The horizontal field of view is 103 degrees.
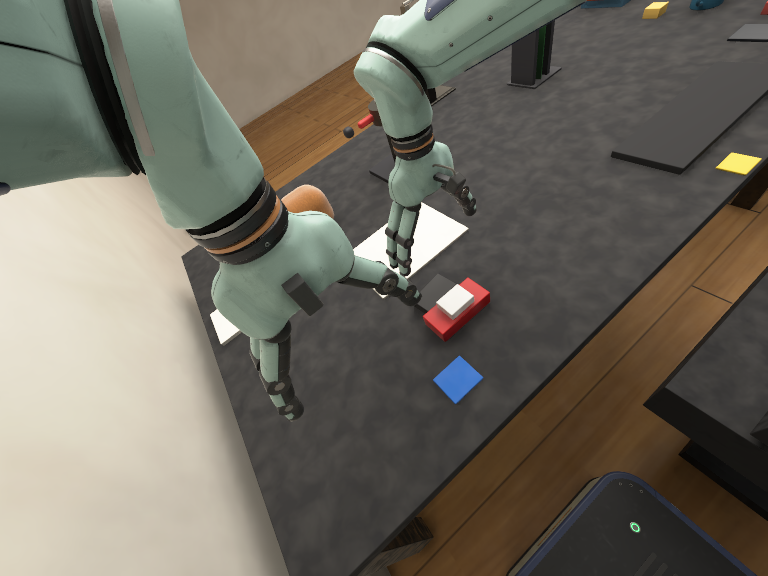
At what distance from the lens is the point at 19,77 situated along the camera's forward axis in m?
0.073

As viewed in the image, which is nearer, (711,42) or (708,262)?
(711,42)

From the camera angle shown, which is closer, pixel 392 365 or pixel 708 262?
pixel 392 365

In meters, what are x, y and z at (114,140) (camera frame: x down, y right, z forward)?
(-0.060, -0.109, 0.124)

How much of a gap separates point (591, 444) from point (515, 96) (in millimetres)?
1241

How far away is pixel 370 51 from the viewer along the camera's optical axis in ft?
1.097

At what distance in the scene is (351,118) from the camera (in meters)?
3.233

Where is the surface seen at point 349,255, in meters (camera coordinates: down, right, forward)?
(-0.027, -0.028, 0.252)

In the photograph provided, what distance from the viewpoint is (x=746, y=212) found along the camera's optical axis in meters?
1.372

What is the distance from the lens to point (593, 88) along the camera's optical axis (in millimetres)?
956

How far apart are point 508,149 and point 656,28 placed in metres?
0.755

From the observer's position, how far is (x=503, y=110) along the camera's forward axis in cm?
103.6

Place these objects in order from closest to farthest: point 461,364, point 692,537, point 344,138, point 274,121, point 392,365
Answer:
point 461,364 → point 392,365 → point 692,537 → point 344,138 → point 274,121

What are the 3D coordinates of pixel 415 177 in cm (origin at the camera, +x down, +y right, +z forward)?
(-16.1, 4.6, 44.4)

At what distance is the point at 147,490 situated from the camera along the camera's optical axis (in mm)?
485

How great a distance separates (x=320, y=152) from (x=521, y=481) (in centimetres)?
298.8

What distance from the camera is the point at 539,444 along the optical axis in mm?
1105

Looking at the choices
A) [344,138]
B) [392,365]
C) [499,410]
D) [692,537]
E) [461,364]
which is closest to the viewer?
[499,410]

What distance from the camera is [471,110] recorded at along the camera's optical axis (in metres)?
1.099

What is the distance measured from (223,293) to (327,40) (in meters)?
5.239

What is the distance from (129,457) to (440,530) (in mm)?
991

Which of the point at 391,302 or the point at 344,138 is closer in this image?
the point at 391,302

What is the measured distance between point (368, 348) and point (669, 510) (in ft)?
2.738
